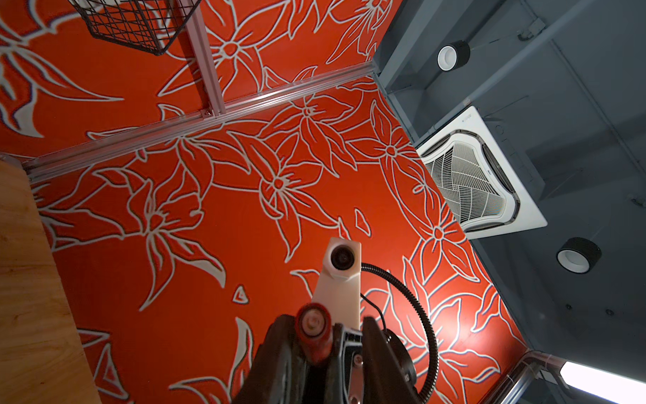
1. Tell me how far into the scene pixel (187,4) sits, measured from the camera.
15.0 inches
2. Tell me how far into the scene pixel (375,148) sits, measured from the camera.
31.0 inches
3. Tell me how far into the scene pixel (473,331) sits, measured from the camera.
27.3 inches
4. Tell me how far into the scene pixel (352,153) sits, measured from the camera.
30.2 inches
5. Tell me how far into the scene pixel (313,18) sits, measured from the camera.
22.1 inches
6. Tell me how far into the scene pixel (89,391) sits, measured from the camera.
16.6 inches
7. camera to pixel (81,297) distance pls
20.6 inches
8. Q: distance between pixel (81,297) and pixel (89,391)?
7.4 inches
